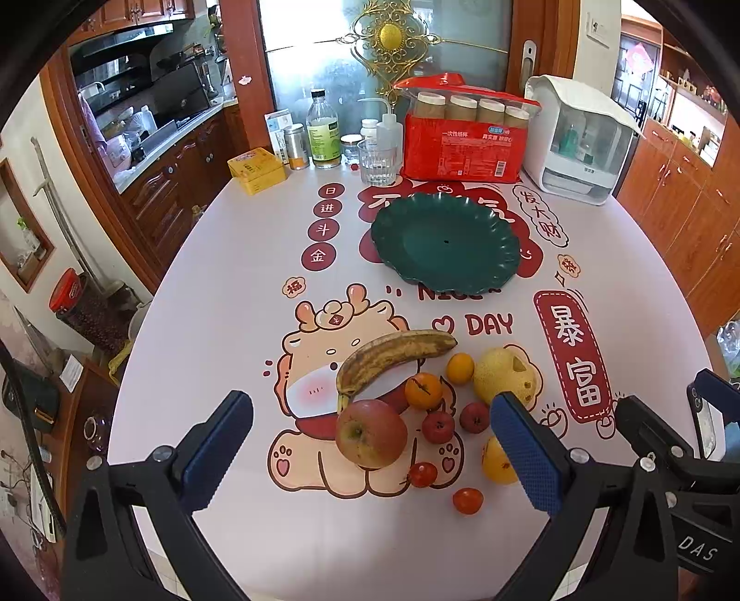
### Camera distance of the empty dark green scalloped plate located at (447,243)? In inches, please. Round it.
17 in

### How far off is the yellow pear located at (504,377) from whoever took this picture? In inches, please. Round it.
10 in

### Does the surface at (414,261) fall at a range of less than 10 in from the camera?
no

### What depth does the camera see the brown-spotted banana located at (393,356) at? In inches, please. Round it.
12 in

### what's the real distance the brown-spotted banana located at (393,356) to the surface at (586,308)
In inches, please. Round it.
13 in

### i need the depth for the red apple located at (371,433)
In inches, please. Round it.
9 in

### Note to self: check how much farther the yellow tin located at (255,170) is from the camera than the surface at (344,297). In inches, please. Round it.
6 in

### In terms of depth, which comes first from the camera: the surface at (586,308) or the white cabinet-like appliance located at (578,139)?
the surface at (586,308)

